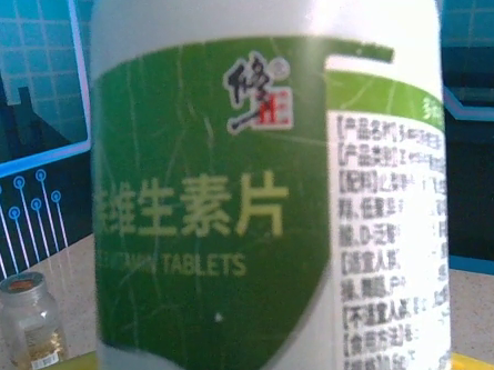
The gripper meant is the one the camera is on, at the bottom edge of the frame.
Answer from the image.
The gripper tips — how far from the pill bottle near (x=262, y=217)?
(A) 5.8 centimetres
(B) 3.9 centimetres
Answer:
A
